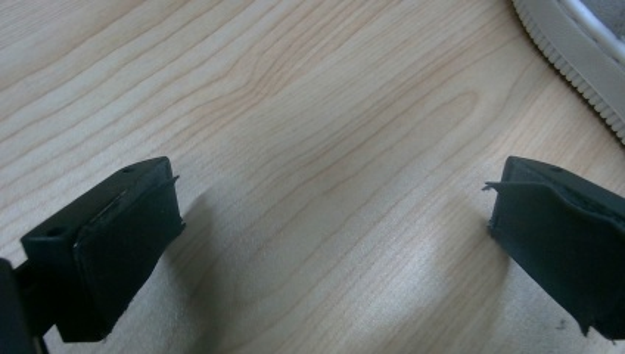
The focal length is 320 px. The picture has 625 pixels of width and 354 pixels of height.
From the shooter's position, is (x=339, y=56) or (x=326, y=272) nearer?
(x=326, y=272)

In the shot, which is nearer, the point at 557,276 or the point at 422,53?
the point at 557,276

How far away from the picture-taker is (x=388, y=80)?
0.12 m

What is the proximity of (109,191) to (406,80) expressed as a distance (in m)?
0.10

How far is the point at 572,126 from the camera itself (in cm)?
11.2

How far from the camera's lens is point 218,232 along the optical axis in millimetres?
97

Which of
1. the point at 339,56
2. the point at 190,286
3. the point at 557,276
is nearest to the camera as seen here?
the point at 557,276

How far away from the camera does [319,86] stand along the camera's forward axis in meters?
0.12

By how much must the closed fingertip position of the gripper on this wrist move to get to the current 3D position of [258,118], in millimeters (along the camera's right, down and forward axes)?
(-23, -16, 4)

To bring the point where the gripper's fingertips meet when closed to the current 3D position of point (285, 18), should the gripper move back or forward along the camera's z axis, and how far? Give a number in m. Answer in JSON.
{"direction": "forward", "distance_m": 0.020}

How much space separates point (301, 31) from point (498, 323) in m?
0.12

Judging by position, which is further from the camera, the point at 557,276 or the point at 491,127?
the point at 491,127

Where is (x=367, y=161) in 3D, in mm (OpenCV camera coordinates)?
(18, -5, 106)

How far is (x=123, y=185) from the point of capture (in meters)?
0.07

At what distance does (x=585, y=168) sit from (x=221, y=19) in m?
0.14

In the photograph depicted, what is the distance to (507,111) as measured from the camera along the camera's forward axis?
0.11 m

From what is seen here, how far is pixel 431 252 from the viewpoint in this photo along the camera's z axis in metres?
0.10

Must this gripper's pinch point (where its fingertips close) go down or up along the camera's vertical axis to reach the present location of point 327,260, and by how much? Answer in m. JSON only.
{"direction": "down", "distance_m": 0.029}

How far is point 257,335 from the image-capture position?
0.286 feet

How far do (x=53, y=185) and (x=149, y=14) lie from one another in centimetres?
7.5

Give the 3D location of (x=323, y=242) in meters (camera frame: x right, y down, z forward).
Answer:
(0.003, 0.020, 0.096)

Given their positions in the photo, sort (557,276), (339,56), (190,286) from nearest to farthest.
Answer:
(557,276) → (190,286) → (339,56)

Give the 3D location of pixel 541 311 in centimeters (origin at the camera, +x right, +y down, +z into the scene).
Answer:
(6.5, 3.8, 9.1)

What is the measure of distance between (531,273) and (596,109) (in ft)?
0.26

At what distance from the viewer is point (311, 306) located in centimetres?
9.0

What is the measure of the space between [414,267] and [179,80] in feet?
0.34

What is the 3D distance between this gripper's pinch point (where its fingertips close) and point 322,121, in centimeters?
1.5
